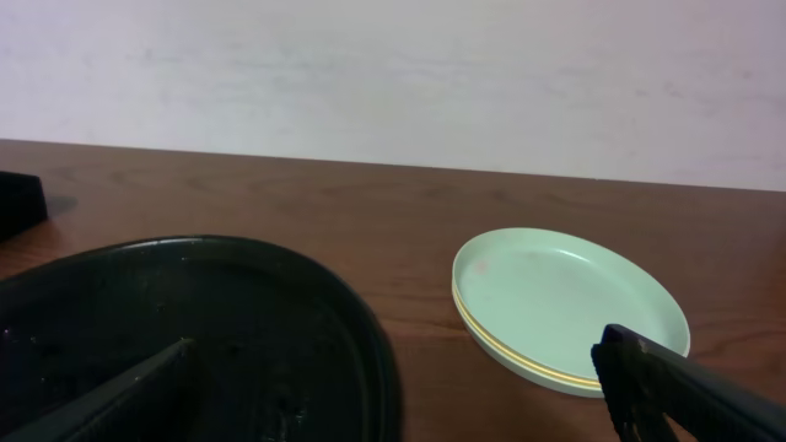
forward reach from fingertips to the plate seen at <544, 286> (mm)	235
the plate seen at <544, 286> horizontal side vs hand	right
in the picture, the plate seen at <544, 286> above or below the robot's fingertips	above
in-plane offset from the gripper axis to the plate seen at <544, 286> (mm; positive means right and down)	(141, 136)
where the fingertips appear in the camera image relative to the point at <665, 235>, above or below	below
